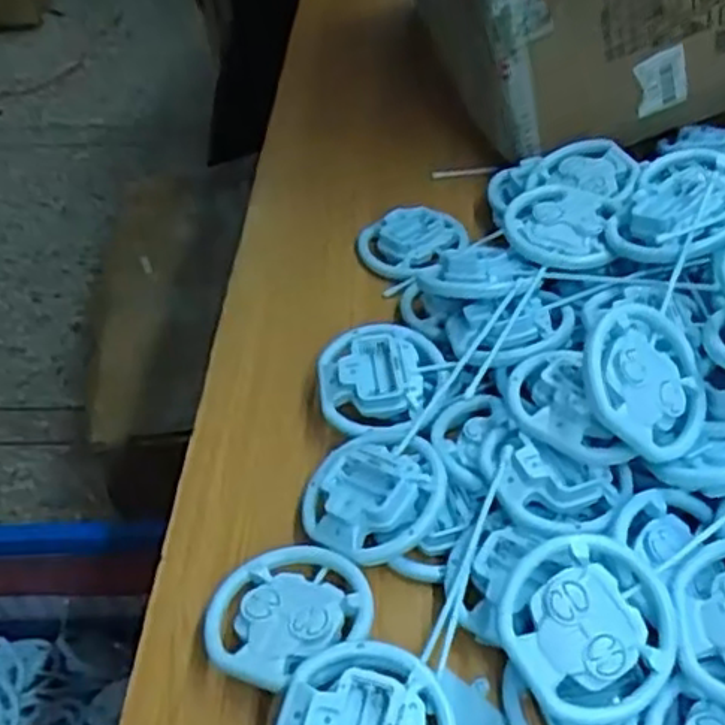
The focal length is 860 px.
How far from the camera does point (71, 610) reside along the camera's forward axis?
3.782 ft

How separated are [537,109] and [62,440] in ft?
3.995

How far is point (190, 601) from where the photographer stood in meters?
0.593

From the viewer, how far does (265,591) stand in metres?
0.570

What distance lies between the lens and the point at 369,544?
23.23 inches

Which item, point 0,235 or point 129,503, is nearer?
point 129,503

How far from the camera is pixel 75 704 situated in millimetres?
1091

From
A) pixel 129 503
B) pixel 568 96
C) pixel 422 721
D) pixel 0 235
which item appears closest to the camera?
pixel 422 721

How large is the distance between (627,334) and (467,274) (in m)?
0.169

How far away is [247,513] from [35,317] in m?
1.576

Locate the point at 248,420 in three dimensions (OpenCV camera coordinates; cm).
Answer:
(-9.6, 4.9, 73.8)

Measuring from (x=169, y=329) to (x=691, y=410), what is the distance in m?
1.041

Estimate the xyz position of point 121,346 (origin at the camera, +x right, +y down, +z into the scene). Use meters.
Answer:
(-0.437, -0.030, 1.588)

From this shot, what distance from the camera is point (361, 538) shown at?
59.0 cm

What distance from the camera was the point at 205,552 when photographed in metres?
0.631

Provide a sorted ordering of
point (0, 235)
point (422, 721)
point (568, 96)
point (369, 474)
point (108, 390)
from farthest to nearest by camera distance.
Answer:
point (0, 235)
point (108, 390)
point (568, 96)
point (369, 474)
point (422, 721)

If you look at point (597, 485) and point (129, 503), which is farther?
point (129, 503)

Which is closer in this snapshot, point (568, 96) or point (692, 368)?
point (692, 368)

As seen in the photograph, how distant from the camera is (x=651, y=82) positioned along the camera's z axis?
877 mm

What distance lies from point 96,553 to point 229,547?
1.546 ft

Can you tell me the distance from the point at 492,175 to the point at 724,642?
0.554 meters

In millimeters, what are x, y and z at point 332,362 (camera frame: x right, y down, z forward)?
(-24, 0, 691)

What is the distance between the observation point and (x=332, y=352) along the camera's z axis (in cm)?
69.4
